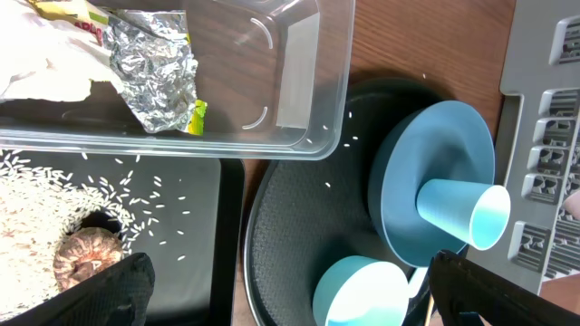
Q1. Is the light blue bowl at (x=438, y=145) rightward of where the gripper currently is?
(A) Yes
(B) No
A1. A

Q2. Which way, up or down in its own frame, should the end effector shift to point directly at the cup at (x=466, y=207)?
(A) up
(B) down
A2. B

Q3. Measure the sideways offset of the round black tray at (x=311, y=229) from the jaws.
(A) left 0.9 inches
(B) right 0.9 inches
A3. B

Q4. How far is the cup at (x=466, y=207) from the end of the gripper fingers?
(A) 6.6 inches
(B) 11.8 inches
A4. B

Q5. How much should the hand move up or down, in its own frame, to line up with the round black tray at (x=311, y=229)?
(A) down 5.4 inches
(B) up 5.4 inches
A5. A

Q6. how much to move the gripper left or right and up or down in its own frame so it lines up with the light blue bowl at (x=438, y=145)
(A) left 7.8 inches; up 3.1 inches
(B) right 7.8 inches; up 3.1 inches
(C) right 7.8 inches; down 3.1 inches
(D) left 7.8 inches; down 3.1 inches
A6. C

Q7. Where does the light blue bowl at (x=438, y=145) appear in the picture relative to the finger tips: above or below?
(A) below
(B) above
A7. B

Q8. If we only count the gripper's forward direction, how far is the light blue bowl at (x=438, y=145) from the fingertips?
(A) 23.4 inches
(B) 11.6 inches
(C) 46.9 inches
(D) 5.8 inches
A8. B

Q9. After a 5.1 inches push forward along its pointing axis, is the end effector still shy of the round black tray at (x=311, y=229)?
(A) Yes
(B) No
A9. A

